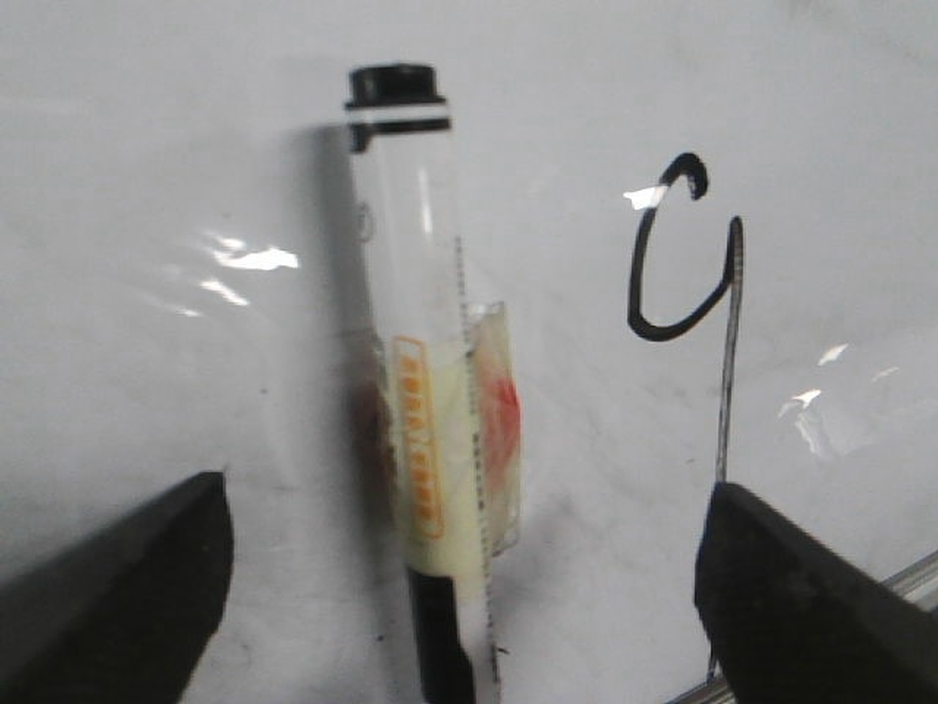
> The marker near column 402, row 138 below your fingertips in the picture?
No.
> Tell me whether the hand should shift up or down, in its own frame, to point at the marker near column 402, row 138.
Shift up.
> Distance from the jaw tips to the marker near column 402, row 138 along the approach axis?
Something like 0.3 in.
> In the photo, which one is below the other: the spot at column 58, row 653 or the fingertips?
In the photo, the spot at column 58, row 653 is below the fingertips.
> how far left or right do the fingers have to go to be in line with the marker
Looks like 0.4 in to the left.
